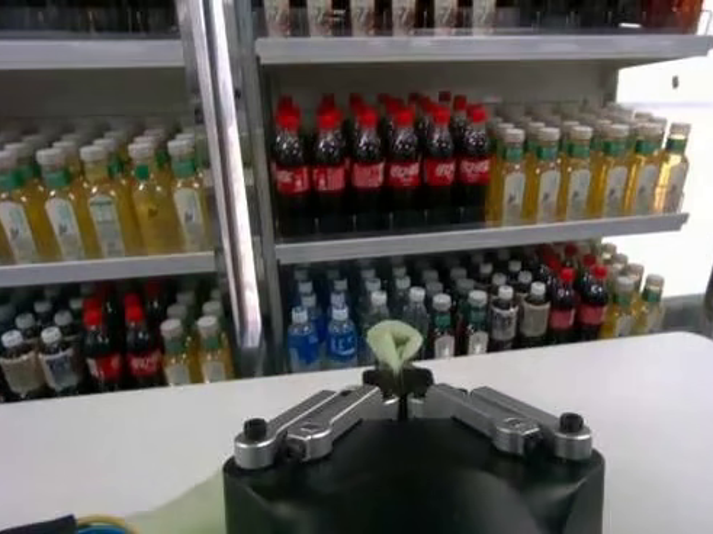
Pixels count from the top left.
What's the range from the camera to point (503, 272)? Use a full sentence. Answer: Point (503, 272) is at a depth of 1138 millimetres.
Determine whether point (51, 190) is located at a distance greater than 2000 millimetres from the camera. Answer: Nope
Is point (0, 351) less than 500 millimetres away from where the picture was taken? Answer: Nope
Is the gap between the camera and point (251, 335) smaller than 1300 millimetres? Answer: Yep
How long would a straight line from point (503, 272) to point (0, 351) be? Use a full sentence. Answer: Taking depth into account, point (503, 272) and point (0, 351) are 1080 millimetres apart.
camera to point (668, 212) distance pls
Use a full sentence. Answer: The camera is separated from point (668, 212) by 1002 millimetres.
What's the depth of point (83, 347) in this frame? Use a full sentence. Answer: The distance between the camera and point (83, 347) comes out to 962 millimetres.
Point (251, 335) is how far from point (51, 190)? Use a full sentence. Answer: The real-world distance between point (51, 190) and point (251, 335) is approximately 434 millimetres.
